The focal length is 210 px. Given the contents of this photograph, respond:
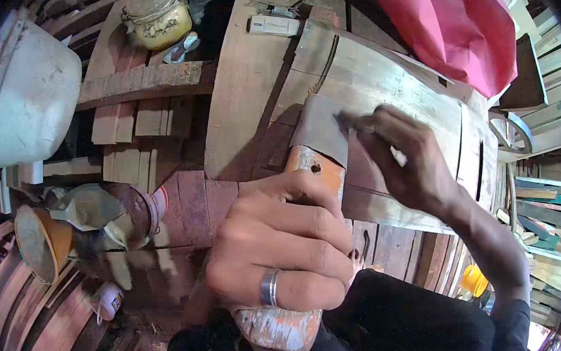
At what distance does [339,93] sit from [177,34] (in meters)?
0.316

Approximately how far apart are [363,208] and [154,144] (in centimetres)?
42.0

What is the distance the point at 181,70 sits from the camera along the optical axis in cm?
27.9

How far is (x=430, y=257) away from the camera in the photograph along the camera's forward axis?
1039 mm

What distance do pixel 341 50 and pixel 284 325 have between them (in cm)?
31.5

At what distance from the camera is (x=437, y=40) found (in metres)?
0.209

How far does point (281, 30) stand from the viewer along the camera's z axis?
0.839 ft

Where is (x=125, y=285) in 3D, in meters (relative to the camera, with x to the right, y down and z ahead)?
(-1.003, 0.688, 0.925)

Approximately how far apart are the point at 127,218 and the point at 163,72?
0.594m

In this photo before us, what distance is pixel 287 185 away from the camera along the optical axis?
0.131m

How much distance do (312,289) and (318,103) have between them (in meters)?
0.190

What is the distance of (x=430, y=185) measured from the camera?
0.518ft

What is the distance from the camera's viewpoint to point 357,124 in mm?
193

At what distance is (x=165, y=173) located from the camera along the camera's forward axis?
0.407 m

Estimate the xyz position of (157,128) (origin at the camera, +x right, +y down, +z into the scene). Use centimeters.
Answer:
(-23.1, -9.2, 34.1)

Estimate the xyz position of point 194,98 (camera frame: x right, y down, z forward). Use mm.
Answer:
(-183, -166, 401)

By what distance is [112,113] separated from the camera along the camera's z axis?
312 millimetres
